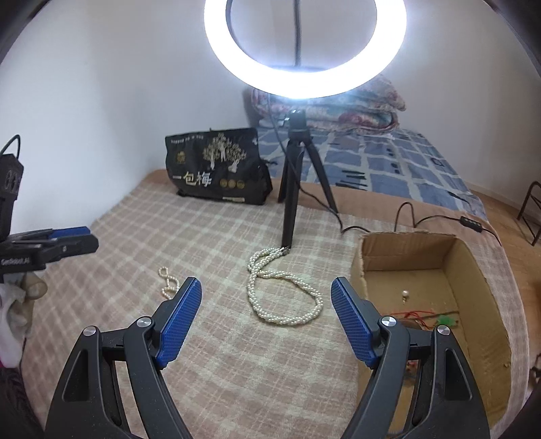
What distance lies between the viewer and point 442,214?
326mm

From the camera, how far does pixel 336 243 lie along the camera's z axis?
30.3 cm

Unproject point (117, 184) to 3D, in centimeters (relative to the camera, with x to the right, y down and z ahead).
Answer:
(-42.0, -11.2, 47.3)

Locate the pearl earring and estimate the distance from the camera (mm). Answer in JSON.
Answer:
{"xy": [405, 294], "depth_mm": 211}

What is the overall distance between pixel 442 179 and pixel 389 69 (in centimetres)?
94.6

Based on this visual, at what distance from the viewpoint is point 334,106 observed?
82.2 centimetres

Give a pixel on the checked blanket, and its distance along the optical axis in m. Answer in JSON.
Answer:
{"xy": [141, 236], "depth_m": 0.353}

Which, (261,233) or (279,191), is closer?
(261,233)

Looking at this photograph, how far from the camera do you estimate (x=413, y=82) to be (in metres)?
0.85

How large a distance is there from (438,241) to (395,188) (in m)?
0.28

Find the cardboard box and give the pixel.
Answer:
(473, 270)

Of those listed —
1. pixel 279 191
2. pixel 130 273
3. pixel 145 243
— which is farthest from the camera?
pixel 279 191

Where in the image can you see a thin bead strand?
[167, 282]

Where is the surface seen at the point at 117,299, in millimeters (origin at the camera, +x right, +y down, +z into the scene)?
(-225, 113, 241)

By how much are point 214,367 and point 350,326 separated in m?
0.17

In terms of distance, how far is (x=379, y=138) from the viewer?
795 mm

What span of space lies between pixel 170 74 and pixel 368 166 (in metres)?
0.71

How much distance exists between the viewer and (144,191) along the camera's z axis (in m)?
0.51

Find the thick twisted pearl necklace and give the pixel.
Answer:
(282, 290)

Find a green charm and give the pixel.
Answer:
(447, 320)

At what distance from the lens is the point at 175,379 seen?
16.0cm

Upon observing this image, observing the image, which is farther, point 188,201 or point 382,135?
point 382,135

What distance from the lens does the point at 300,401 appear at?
14.1 centimetres
